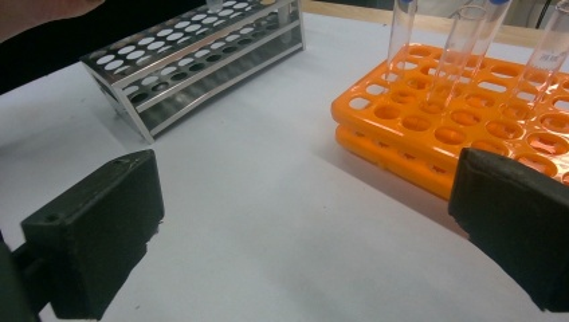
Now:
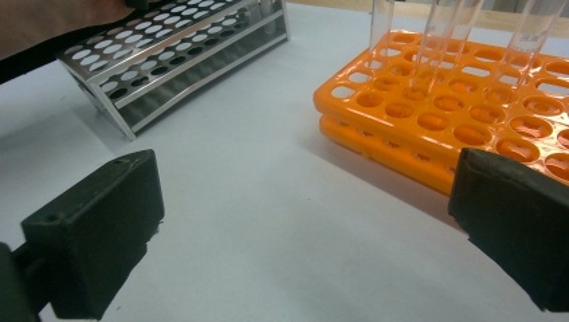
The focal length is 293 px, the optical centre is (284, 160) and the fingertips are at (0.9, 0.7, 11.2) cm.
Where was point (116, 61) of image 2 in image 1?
[138, 66]
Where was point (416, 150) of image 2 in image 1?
[432, 163]
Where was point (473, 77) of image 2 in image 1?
[489, 92]
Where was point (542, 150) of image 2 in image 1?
[560, 168]
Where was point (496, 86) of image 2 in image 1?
[513, 102]
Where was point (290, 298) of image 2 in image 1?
[304, 304]
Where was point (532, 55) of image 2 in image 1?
[550, 73]
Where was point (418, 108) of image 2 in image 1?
[434, 121]
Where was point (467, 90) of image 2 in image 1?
[483, 105]
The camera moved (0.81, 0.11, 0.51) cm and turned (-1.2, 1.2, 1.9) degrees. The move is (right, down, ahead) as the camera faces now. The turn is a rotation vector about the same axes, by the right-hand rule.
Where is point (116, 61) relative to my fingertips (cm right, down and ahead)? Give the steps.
In image 1: (138, 66)
Lens distortion: small, but the parallax is too slight for a reliable depth
Depth by eye ~ 26.5 cm
Right of the camera ~ -15.4 cm
Down from the camera ~ -9.1 cm
Offset = (right, down, depth) - fingertips = (-15.4, -9.1, 26.5) - (0.9, 0.7, 11.2) = (-16.3, -9.8, 15.3) cm
Between the fingers? no
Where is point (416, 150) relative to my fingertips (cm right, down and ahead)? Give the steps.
In image 1: (432, 163)
Lens distortion: small
With the camera's turn undone = (432, 163) rotated by (1.2, -1.2, -1.9) degrees = (424, 152)
Disparity in x = 424 - 416 = 8 px, too small to triangulate
Depth by eye ~ 18.2 cm
Right of the camera = (x - centre x) * depth / focal length = (416 - 284) * 18.2 / 293 = 8.2 cm
Down from the camera = (y - centre y) * depth / focal length = (150 - 160) * 18.2 / 293 = -0.6 cm
Offset = (right, down, depth) - fingertips = (8.2, -0.6, 18.2) - (0.9, 0.7, 11.2) = (7.3, -1.3, 7.0) cm
Between the fingers? no
